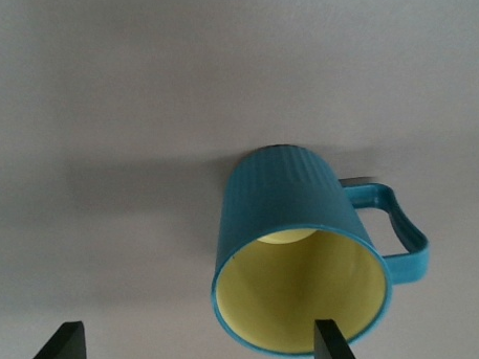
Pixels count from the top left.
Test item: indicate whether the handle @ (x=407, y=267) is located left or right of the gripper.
Right, no doubt.
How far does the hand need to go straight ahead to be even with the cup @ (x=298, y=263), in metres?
Still 0.099 m.
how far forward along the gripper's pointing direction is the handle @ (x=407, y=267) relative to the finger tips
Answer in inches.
Roughly 1.1 in ahead of the tips.
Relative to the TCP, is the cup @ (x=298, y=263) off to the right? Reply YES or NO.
YES
